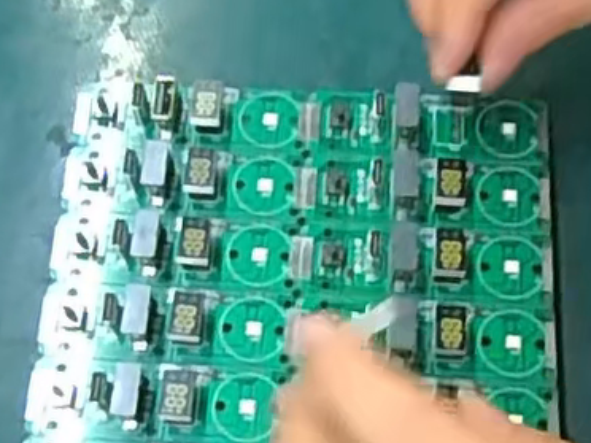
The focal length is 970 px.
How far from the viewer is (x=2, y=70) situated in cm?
31.8

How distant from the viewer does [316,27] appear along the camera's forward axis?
0.32 m

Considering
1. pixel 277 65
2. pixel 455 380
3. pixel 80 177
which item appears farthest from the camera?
pixel 277 65

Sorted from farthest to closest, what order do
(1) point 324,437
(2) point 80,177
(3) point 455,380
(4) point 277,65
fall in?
1. (4) point 277,65
2. (2) point 80,177
3. (3) point 455,380
4. (1) point 324,437

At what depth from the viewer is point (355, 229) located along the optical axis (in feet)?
0.89

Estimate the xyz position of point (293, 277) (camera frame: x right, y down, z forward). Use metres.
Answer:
(-0.001, 0.015, 0.266)

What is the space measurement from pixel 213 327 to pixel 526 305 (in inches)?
3.32

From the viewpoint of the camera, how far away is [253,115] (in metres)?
0.29

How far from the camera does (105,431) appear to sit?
24.9 cm

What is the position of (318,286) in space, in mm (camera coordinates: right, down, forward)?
(6, 18, 265)

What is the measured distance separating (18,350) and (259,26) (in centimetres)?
12.9

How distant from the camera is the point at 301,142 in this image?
0.931 feet

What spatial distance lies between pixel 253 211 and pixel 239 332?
36 mm

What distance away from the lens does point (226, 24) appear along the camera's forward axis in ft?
1.06

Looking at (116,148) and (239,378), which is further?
(116,148)

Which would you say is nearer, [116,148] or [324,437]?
[324,437]

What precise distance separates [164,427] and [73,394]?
0.086ft

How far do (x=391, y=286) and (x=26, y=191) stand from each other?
0.386ft

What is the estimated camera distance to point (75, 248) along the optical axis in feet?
0.89

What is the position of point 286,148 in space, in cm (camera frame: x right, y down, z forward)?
(-0.3, -2.1, 28.4)

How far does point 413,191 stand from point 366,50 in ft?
0.20

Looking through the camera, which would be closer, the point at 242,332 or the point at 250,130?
the point at 242,332

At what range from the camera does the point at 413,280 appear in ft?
0.87
